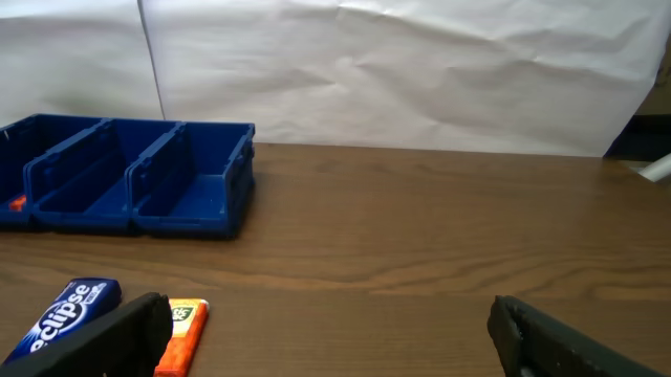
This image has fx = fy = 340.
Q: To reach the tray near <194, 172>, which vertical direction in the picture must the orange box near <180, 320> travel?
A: up
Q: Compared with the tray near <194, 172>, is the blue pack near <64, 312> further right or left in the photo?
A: left
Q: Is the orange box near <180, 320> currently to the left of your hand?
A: Yes.
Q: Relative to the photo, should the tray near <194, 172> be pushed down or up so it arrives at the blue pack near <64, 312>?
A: down
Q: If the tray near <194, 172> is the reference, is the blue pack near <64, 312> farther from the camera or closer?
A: closer
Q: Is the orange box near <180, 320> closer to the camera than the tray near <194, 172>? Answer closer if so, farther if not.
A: closer
